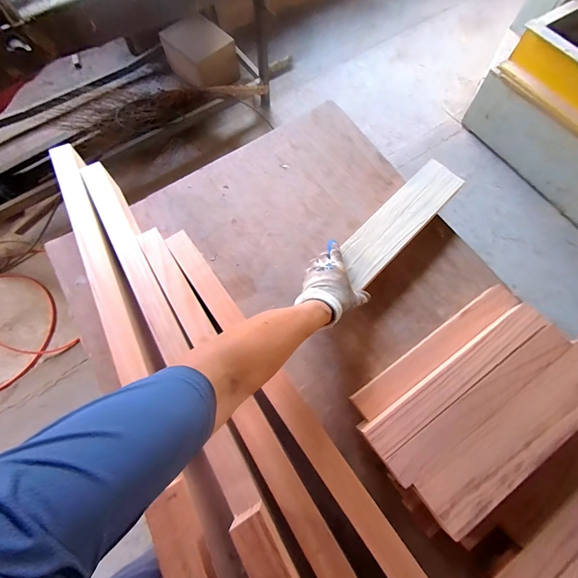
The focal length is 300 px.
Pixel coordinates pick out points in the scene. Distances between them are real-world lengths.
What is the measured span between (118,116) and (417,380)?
2.014 m

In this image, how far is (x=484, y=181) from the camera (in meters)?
1.540

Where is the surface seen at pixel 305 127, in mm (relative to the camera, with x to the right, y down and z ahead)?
(42, -423, 787)

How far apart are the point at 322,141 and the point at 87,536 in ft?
2.689

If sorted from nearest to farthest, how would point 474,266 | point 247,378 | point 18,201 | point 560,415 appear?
point 247,378 < point 560,415 < point 474,266 < point 18,201

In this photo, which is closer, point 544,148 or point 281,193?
point 281,193

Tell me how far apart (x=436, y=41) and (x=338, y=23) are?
63.4 cm

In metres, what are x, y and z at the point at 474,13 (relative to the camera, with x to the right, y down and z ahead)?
(1.113, -1.650, 1.794)

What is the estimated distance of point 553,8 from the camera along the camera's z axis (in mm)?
1285

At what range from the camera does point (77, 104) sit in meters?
1.882

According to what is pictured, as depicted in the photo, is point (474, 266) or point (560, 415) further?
point (474, 266)

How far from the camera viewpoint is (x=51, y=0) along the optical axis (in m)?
1.042

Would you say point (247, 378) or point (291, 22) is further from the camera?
point (291, 22)

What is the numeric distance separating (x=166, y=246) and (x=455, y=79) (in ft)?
6.198

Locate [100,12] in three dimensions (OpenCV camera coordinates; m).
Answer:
(-0.692, -1.015, 1.101)

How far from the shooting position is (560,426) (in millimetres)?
461

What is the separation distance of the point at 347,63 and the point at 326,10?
0.481 metres

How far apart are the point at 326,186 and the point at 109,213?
19.23 inches

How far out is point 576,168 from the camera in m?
1.309

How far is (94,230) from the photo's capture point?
61.3 centimetres

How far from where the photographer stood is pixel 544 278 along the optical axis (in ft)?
4.732

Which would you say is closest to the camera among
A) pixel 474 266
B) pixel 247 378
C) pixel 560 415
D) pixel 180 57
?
pixel 247 378

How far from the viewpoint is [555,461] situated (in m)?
0.488
